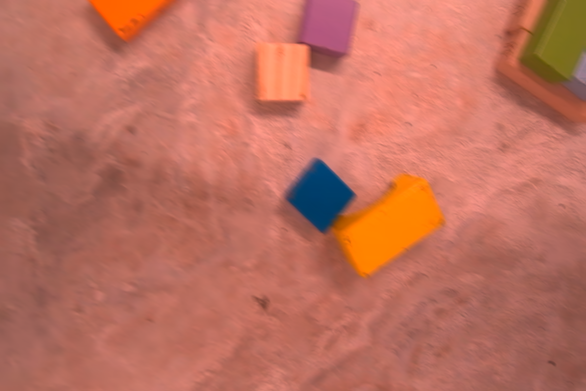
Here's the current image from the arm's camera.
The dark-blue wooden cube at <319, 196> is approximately 3.2 cm in width.
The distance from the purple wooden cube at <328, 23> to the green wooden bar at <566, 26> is 14.8 cm.
